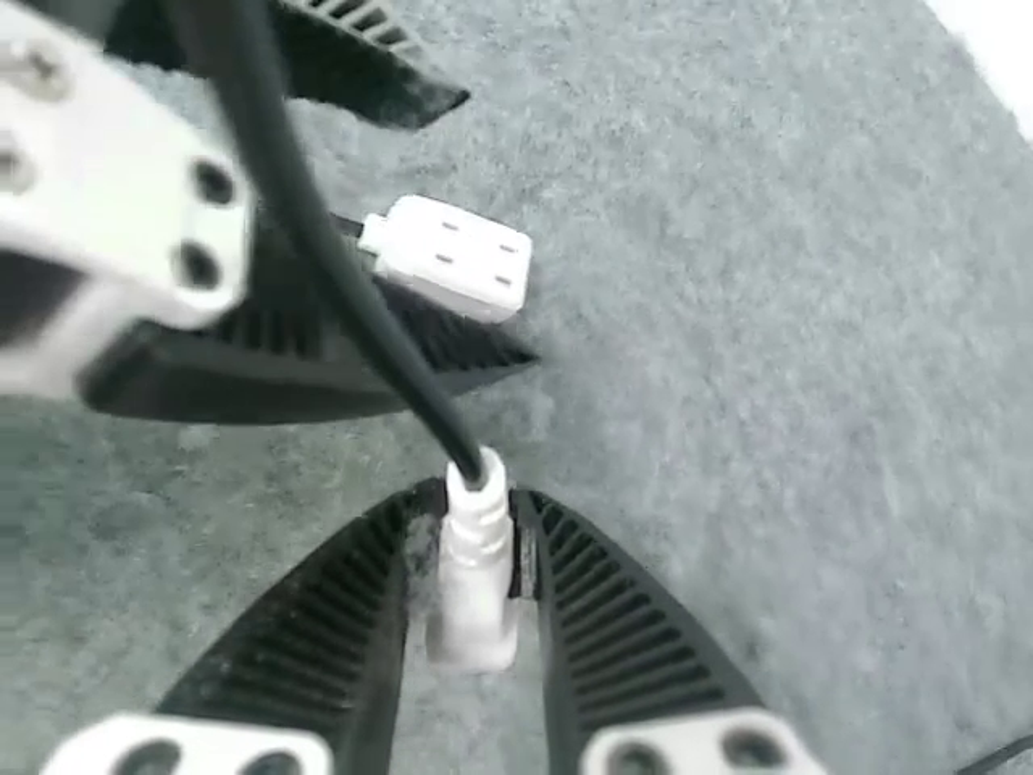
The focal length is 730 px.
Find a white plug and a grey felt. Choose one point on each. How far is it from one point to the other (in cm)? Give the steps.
White plug: at (460, 259), depth ≈ 23.9 cm
Grey felt: at (772, 194), depth ≈ 31.4 cm
Difference in the image plane ≈ 13.3 cm
Depth difference = 31.4 − 23.9 = 7.5 cm
Total distance = √(difference in the image plane² + depth difference²) = √(13.3² + 7.5²) = 15.3 cm
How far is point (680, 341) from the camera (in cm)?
28.6
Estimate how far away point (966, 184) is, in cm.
34.9
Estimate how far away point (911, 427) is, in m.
0.309
